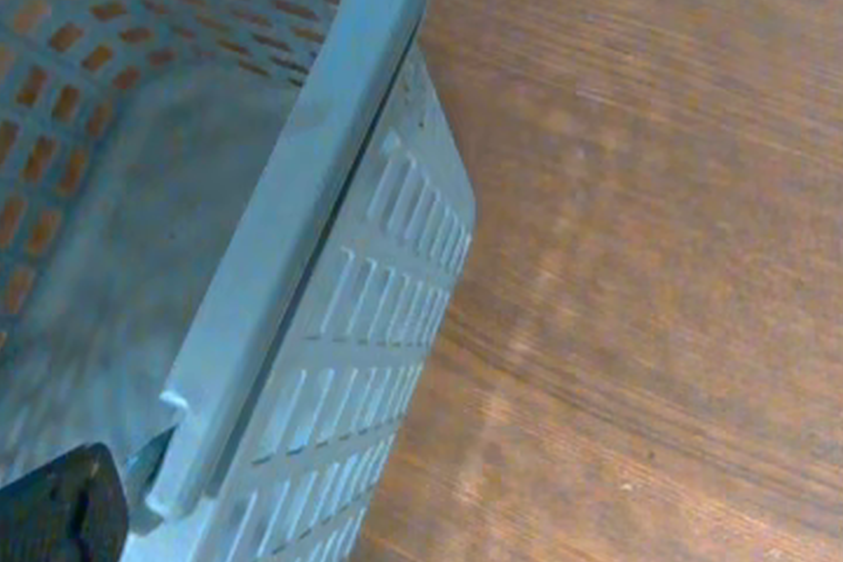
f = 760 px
How far across, left or right, is the basket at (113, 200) from the jaws? -> left by 227 mm
What is the depth gap between the gripper fingertips and the basket, along the approach direction only? -> 327 mm
